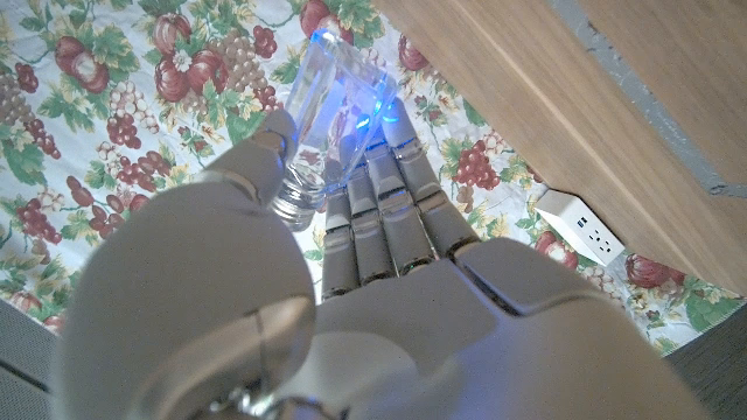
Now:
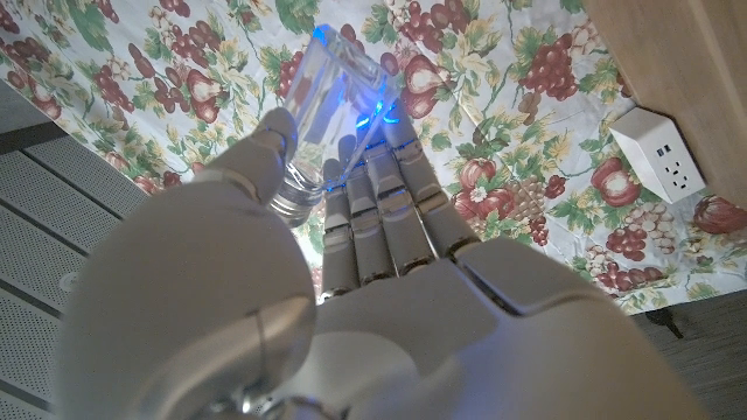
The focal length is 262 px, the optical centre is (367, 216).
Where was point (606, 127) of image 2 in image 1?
[532, 207]
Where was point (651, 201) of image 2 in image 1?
[590, 265]
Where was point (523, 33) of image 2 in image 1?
[446, 142]
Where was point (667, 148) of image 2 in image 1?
[584, 220]
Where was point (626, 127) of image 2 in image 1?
[547, 206]
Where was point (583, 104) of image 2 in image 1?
[507, 191]
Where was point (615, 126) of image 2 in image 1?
[538, 206]
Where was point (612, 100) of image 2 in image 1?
[529, 186]
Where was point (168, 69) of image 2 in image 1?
[110, 197]
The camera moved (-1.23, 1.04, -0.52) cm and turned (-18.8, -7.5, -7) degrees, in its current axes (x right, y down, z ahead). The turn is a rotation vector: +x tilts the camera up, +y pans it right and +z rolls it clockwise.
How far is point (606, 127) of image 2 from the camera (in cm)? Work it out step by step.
In image 1: (532, 207)
Lens distortion: small, but non-square pixels can throw off triangulation
Depth ~ 44.9 cm
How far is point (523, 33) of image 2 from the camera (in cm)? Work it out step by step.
In image 1: (446, 142)
Lens distortion: small, but non-square pixels can throw off triangulation
Depth ~ 39.8 cm
